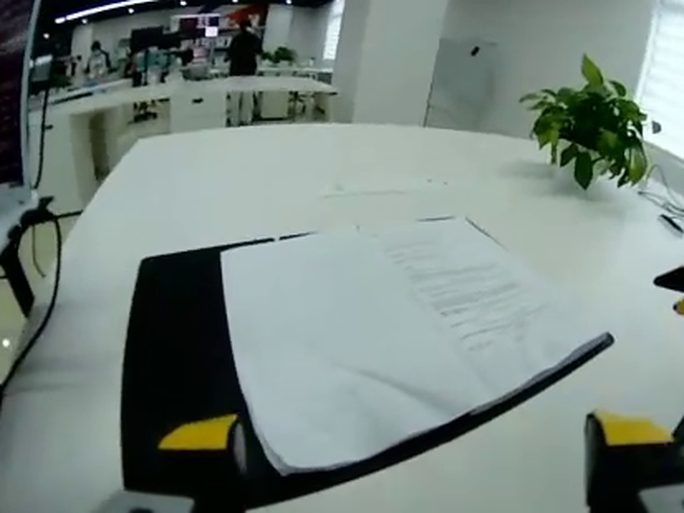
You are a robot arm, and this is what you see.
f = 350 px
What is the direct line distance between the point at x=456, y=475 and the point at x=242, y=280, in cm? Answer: approx 28.3 centimeters
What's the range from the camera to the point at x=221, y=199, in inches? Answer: Looks like 21.8 inches.
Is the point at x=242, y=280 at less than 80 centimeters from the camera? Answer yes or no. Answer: yes
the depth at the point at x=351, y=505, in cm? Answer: Estimated at 18.1 centimeters.
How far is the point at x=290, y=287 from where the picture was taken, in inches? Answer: That's 14.3 inches.
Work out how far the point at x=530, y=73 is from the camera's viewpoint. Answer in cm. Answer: The camera is 243.7 centimeters from the point at x=530, y=73.
